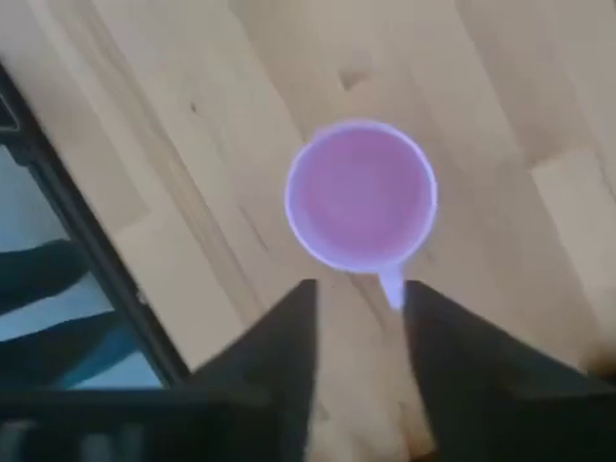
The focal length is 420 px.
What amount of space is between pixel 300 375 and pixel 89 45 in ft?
1.167

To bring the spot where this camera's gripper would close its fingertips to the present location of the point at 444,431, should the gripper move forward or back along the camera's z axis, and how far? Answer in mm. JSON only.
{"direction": "back", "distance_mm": 29}

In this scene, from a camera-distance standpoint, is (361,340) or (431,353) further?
(361,340)

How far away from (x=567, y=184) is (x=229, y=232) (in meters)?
0.264

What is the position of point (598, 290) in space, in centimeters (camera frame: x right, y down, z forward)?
(22.7, 4.7, 31.2)

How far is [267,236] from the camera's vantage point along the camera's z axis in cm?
34.3

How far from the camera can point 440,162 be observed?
0.310m

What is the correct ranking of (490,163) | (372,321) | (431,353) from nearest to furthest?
1. (431,353)
2. (490,163)
3. (372,321)

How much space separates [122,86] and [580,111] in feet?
1.134

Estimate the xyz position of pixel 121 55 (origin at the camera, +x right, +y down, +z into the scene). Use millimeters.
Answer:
(-144, -136, 331)

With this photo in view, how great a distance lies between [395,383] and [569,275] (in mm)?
164

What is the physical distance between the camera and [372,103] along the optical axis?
0.309m

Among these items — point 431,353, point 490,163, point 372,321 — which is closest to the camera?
point 431,353

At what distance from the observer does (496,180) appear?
307mm

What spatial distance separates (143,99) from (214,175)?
8.1 centimetres

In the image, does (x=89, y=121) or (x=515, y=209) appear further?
(x=89, y=121)

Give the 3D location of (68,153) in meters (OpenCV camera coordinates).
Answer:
(-0.198, -0.064, 0.356)

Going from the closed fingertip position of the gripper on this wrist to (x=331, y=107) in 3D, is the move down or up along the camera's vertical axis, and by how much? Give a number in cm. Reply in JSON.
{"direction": "up", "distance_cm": 11.1}

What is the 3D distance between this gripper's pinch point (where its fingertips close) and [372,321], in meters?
0.246

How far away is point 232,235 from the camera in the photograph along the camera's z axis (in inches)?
13.69

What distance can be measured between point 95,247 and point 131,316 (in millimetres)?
67

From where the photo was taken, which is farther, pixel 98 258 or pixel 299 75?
pixel 98 258

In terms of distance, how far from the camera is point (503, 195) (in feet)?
1.012

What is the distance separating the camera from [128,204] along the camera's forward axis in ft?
1.170

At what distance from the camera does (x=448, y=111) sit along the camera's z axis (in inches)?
11.88

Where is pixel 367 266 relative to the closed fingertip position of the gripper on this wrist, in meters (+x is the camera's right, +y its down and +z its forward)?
(0.020, 0.003, 0.145)

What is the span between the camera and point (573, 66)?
28.3 centimetres
